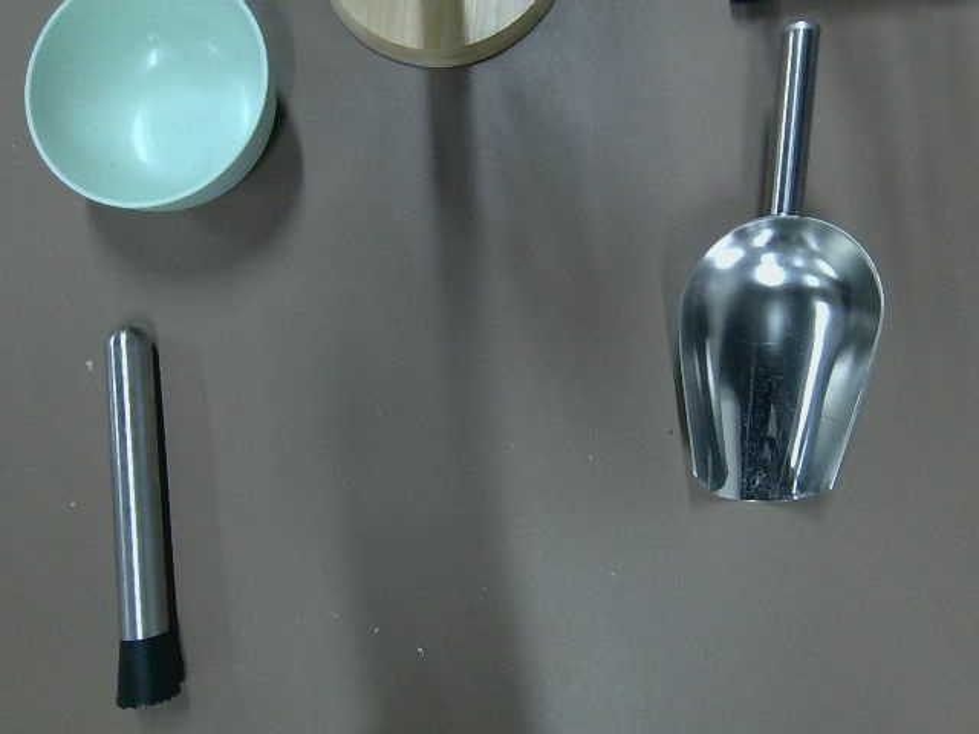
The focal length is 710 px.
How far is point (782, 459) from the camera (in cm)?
35.5
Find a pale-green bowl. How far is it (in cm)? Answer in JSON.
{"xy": [150, 92], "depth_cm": 41.5}
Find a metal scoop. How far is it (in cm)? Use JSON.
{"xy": [783, 298], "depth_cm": 34.7}
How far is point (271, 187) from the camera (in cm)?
41.5
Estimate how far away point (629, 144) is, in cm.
39.7
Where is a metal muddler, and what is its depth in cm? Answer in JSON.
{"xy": [150, 665], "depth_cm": 37.9}
